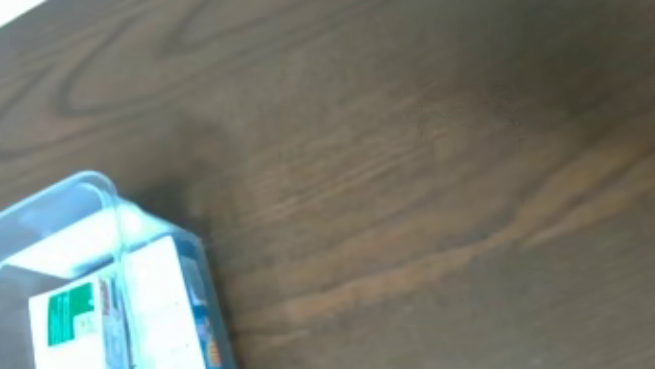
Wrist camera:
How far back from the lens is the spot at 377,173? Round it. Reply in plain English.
The distance between the camera and the spot at 377,173 comes out to 40 cm.

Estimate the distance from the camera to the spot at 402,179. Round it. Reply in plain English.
The distance from the camera to the spot at 402,179 is 39 cm.

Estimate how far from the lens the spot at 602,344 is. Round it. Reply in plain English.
The spot at 602,344 sits 31 cm from the camera.

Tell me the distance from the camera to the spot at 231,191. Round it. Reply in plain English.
As far as I can tell, the spot at 231,191 is 44 cm from the camera.

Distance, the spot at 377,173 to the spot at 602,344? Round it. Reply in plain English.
The distance from the spot at 377,173 to the spot at 602,344 is 17 cm.

